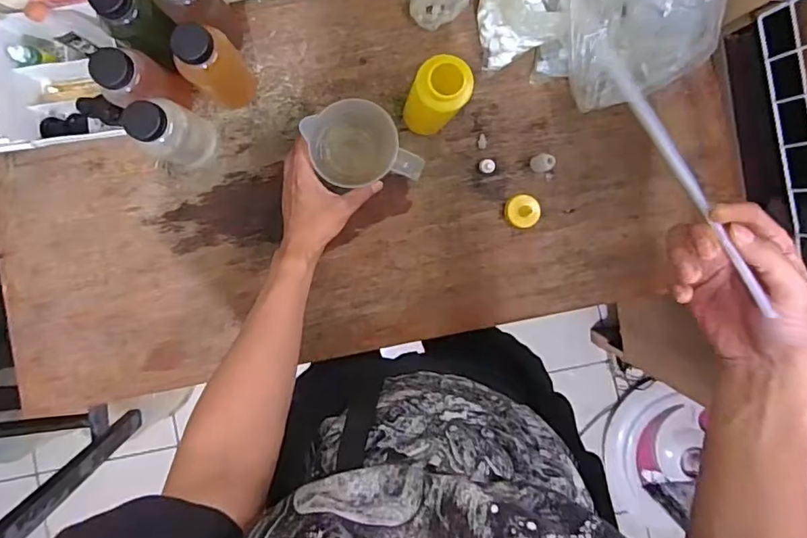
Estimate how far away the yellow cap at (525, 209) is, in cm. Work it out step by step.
Opposite edges: (503, 211), (541, 211)
True size ≈ 5.0 cm
Size in pixels = 541 - 503 = 38 px
Focal length ≈ 520 px
Depth = focal length × true size / size in pixels = 520 × 5.0 / 38 = 68.4 cm
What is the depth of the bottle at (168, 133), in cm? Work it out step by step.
Opposite edges: (124, 108), (214, 155)
True size ≈ 11.9 cm
Size in pixels = √((214 - 124)² + (155 - 108)²) = 102 px
Depth = focal length × true size / size in pixels = 520 × 11.9 / 102 = 60.7 cm
